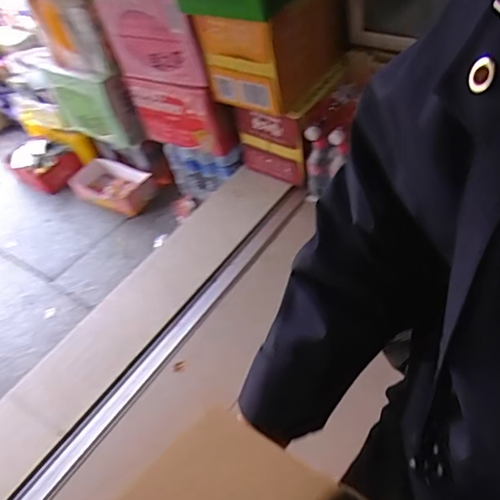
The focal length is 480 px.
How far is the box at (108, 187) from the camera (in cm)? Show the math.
Edge pixels: (78, 172), (152, 200)
Real size ≈ 25.1 cm
Size in pixels = √((152 − 78)² + (200 − 172)²) = 79 px
Distance = focal length × real size / size in pixels = 480 × 25.1 / 79 = 152.5 cm
